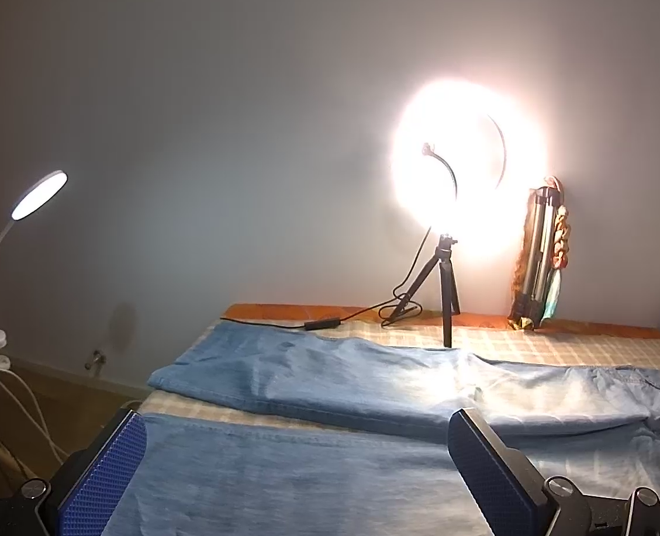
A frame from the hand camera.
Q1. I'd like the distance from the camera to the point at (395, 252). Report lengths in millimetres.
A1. 721 mm

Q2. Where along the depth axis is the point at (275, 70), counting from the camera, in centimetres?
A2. 62.7 cm

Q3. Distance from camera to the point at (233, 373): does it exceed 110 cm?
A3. No

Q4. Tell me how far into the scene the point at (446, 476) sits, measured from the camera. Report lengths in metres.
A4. 0.325 m

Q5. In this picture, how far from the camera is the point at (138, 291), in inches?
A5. 32.0 in

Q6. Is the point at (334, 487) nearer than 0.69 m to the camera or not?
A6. Yes

